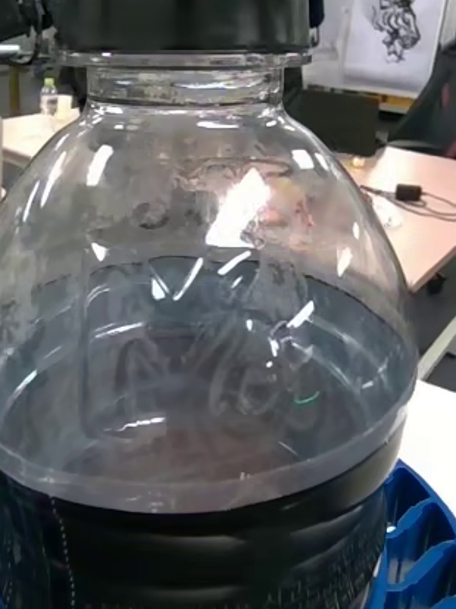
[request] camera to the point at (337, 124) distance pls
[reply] It's roughly 208.2 cm from the lens.
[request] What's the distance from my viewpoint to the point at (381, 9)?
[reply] 530.3 cm, roughly.
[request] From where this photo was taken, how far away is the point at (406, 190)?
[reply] That's 165.4 cm.
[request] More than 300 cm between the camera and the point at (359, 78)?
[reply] Yes.
